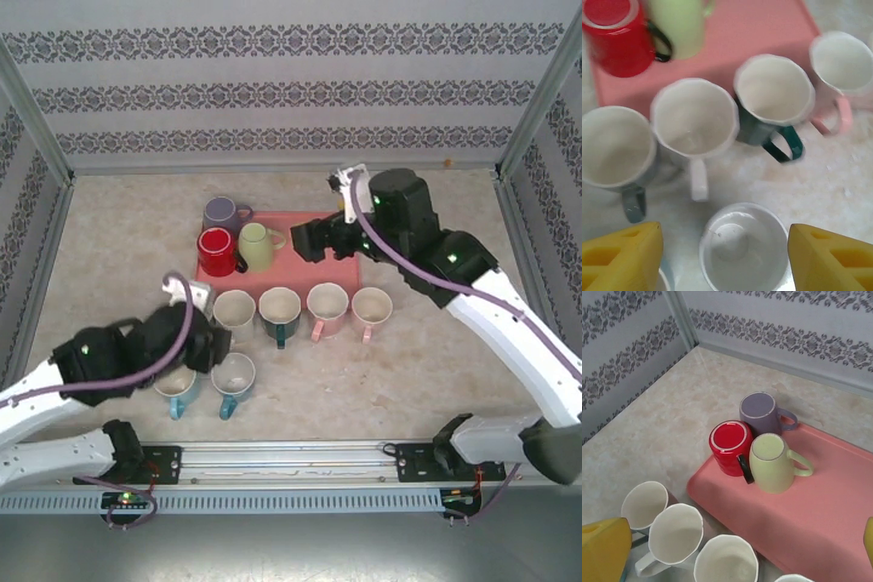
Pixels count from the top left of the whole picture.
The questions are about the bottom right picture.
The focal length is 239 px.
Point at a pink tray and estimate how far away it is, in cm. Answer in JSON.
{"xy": [843, 497], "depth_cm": 43.0}
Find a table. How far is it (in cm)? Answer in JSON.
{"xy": [673, 394], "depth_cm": 69.1}
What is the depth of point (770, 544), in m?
0.41
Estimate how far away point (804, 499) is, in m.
0.44
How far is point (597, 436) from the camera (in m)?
0.65
